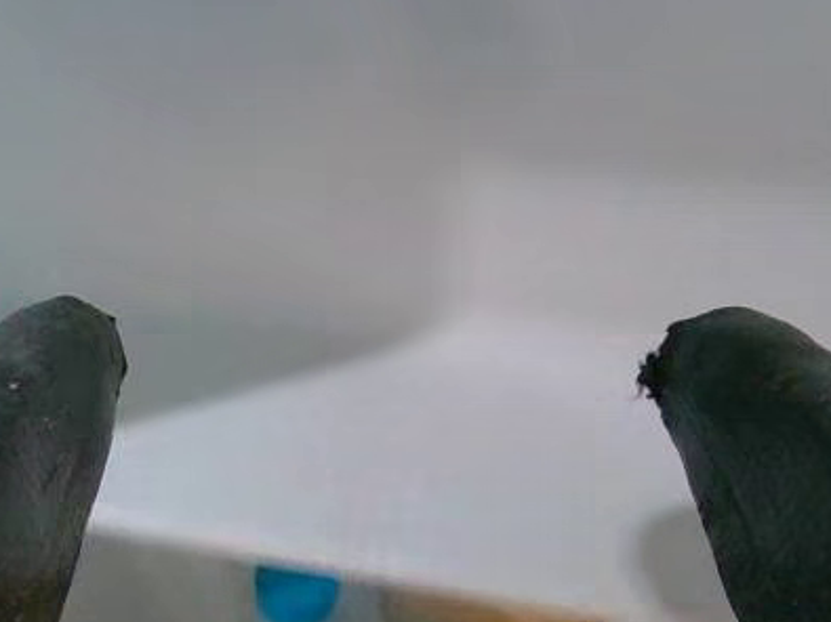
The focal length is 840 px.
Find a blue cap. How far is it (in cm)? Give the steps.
Pixel: (295, 599)
Edge pixels: (257, 598), (332, 609)
Apparent size = √((332 - 257)² + (609 - 598)²) = 76 px
Actual size ≈ 2.8 cm
Distance from the camera = focal length × actual size / apparent size = 840 × 2.8 / 76 = 30.9 cm
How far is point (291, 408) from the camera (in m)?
0.23
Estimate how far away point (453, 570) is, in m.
0.19
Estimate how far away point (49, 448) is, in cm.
7.4
